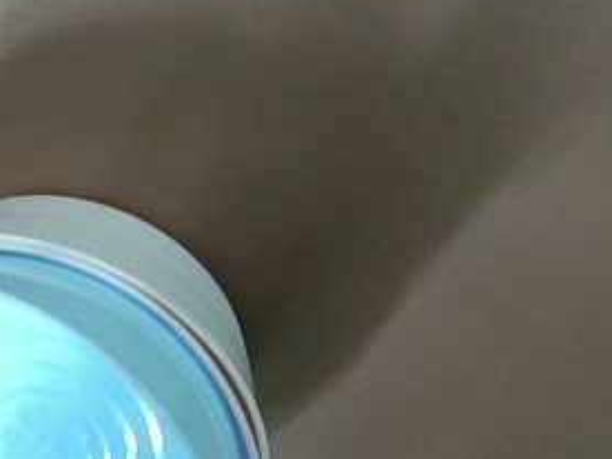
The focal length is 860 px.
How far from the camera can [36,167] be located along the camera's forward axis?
21.1 cm

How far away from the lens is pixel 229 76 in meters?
0.200

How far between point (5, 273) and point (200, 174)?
0.222 feet

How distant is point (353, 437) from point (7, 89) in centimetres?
13.1

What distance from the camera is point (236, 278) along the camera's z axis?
0.220 m

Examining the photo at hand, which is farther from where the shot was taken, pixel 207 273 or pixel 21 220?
pixel 207 273

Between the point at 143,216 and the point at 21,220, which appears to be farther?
the point at 143,216

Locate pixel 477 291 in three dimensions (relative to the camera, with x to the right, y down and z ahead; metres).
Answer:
(0.044, 0.016, 0.221)

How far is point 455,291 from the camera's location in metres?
0.221

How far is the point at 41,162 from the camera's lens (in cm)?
21.1

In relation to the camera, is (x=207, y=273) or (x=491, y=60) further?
(x=207, y=273)

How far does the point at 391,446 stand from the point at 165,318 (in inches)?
3.97

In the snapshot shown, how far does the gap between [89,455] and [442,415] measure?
96 mm

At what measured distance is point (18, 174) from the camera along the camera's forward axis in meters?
0.213

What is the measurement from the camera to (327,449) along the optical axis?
245 millimetres

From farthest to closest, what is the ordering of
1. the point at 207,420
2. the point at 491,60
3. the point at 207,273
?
the point at 207,273, the point at 491,60, the point at 207,420

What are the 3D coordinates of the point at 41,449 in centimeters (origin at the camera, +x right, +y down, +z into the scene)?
(-6.5, 5.4, 20.6)

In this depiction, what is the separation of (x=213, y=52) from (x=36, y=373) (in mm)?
86

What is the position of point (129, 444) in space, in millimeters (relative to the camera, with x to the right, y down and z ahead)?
(-42, 52, 203)

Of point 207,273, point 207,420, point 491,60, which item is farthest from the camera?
point 207,273

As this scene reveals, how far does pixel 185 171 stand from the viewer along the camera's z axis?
21.0 centimetres

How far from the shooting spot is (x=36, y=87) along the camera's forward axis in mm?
204

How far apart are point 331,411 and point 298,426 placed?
0.035 feet
